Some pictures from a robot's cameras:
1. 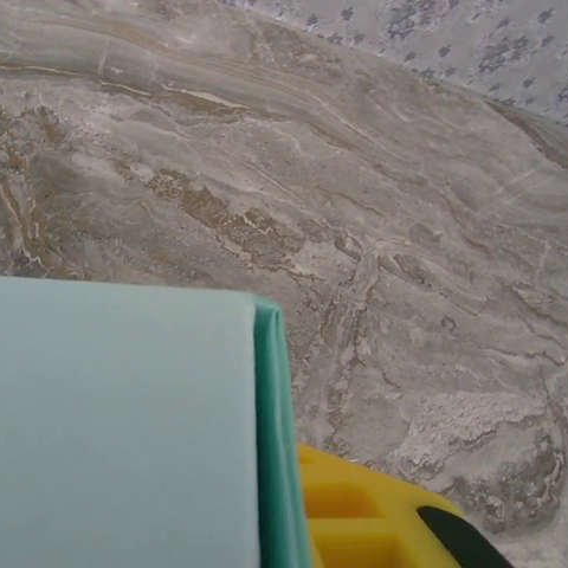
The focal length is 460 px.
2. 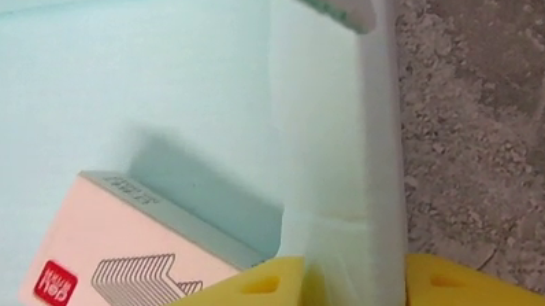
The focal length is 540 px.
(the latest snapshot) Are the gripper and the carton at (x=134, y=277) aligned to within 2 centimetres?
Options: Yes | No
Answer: No
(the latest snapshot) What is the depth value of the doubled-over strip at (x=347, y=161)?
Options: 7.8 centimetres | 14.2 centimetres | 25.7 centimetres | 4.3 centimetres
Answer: 7.8 centimetres
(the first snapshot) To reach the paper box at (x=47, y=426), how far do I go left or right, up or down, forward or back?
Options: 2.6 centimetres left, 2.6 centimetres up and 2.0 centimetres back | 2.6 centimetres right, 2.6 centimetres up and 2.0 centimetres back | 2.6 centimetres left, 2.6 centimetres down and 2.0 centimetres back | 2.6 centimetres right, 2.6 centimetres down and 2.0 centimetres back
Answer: 2.6 centimetres left, 2.6 centimetres up and 2.0 centimetres back
